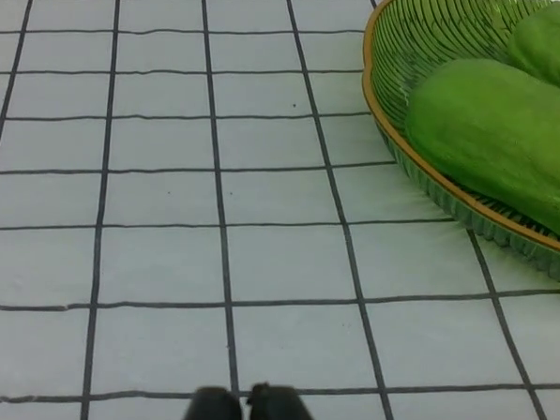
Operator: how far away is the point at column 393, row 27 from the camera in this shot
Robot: It's about 39 cm away.
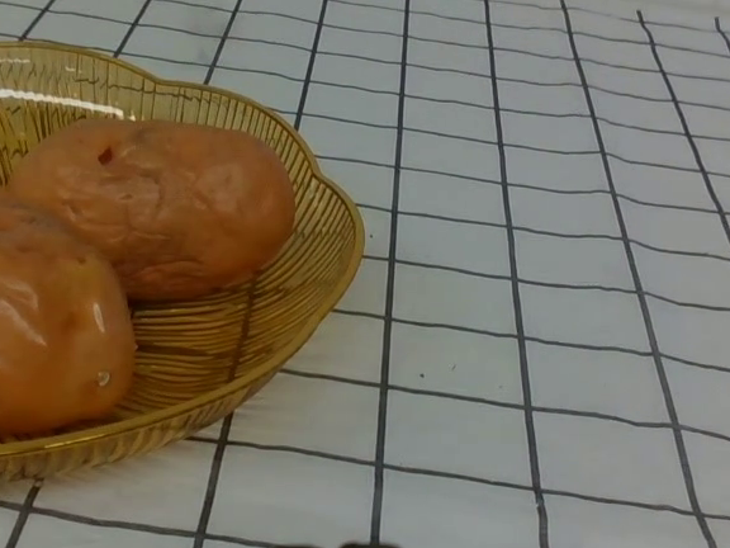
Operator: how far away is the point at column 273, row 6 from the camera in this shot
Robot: It's about 66 cm away.
